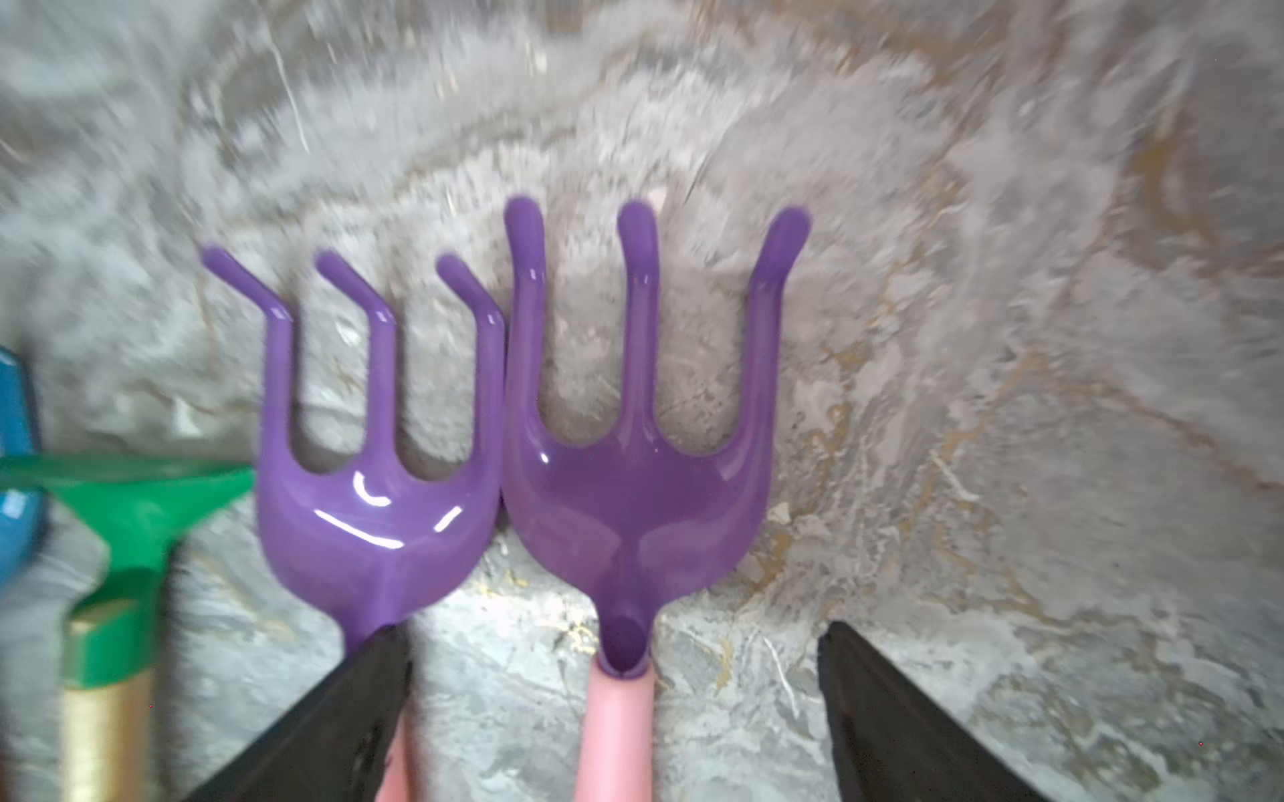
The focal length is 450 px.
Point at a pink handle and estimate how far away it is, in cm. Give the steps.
Pixel: (612, 714)
Edge pixels: (583, 728), (651, 730)
Span in the image = √((651 − 583)² + (730 − 728)²) = 68 px
Actual span ≈ 1.8 cm
Depth = focal length × actual span / span in the image = 450 × 1.8 / 68 = 11.9 cm
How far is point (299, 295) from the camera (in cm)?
13.3
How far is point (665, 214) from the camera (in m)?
0.123
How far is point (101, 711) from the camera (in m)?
0.128
